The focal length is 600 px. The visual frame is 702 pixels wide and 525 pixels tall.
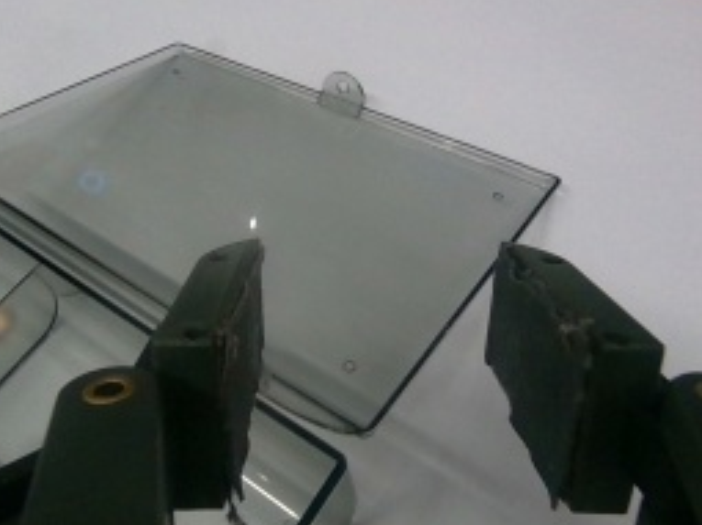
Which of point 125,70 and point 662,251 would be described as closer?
point 662,251

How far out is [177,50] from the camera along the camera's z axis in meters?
0.28

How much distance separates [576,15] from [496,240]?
12.5cm

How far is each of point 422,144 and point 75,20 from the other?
0.670 ft

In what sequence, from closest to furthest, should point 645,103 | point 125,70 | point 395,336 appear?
point 395,336, point 645,103, point 125,70

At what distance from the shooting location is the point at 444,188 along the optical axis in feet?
0.71

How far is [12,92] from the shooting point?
0.910 feet

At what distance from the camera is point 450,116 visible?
236mm

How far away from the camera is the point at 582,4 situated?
265mm

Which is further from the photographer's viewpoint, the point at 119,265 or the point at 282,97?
the point at 282,97

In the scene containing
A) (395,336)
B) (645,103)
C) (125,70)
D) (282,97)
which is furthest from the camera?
(125,70)

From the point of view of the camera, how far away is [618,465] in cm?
7.7

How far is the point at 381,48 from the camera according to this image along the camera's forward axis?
263mm

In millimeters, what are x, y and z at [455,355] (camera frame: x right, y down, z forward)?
(31, 28, 181)

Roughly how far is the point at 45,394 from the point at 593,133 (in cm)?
20.9

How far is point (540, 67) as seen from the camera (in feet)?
0.81

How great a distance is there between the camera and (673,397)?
0.229ft

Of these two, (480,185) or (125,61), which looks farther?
(125,61)

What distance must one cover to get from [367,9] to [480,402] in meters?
0.19

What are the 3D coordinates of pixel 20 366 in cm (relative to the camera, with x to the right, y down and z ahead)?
(-10.9, 3.4, 19.1)

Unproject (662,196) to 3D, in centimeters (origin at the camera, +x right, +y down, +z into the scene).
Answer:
(10.4, -2.2, 20.5)

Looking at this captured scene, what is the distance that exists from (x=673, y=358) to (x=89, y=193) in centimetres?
21.2

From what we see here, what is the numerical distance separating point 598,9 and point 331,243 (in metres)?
0.16
